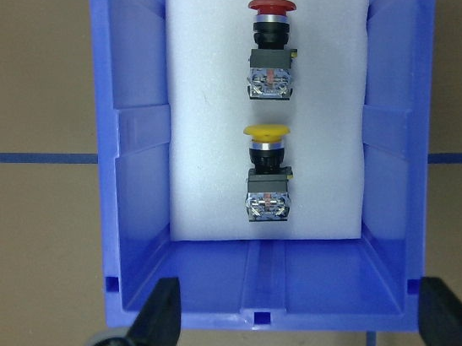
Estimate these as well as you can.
Q: How much does the wrist need to advance for the fingertips to be even with the red-capped button seen at (265, 6)?
A: 16.8 cm
Q: how much up/down does the arm need to go, in the gripper's own frame, to face the red-capped button seen at (265, 6) straight on
A: up: 15.1 cm
Q: Which way must you shift to be aligned with the red-capped button seen at (265, 6): left or right?
A: left
